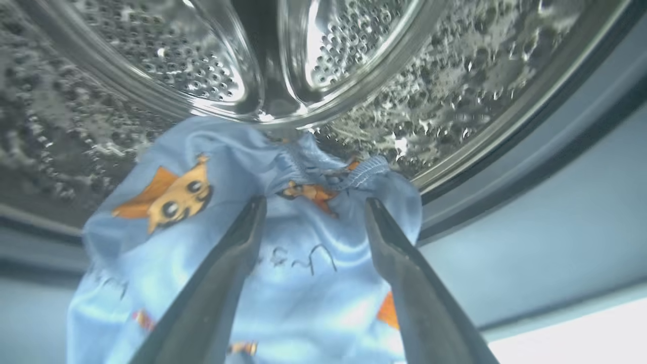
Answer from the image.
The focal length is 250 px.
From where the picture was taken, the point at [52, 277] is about 13.2 cm away.
